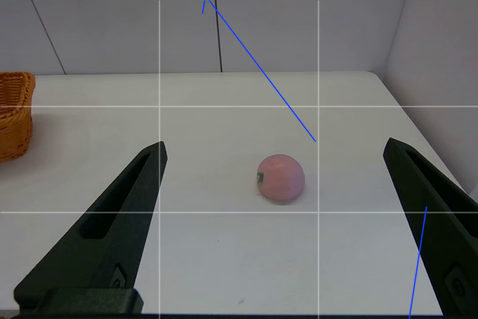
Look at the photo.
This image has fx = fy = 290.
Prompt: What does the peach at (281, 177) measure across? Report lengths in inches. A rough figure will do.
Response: 3 in or so.

